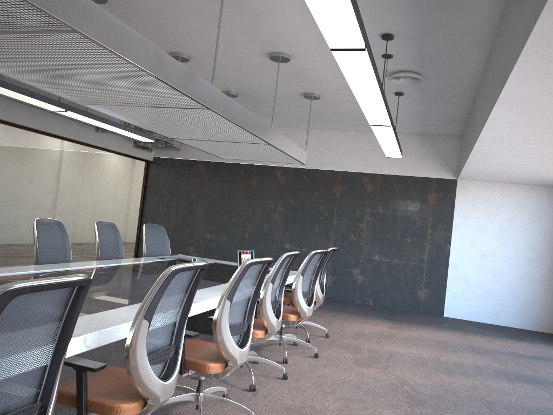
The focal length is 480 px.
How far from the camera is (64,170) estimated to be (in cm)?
848

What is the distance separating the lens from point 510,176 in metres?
7.81

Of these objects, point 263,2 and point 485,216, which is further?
point 485,216

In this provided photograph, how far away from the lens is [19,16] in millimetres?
2473

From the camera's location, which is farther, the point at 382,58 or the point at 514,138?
the point at 382,58

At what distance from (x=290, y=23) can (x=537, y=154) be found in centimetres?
337

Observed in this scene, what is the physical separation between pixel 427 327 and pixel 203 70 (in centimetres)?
518

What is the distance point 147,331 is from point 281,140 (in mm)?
4030

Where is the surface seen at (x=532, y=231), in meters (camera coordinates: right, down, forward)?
(4.51, 0.41, 8.46)

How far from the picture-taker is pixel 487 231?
28.4ft

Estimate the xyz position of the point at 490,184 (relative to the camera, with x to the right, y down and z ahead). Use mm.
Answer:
(3893, -417, 8707)

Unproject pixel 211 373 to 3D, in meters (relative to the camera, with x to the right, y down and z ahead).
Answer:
(-0.42, 1.06, 3.06)

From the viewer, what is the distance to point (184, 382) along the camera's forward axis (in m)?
3.97

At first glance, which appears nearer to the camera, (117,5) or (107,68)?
(107,68)

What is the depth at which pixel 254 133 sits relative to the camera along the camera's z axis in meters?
5.06

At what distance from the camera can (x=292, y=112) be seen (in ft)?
27.9

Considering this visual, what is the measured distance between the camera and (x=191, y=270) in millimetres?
2355

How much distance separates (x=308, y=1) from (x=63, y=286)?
1638 millimetres

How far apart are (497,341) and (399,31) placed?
488 cm

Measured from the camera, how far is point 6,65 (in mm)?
3460

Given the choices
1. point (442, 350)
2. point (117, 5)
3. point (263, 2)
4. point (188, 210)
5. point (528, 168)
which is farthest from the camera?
point (188, 210)

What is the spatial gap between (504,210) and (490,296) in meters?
1.57

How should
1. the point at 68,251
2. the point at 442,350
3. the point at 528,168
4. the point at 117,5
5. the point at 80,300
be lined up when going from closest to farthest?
the point at 80,300 < the point at 117,5 < the point at 68,251 < the point at 442,350 < the point at 528,168
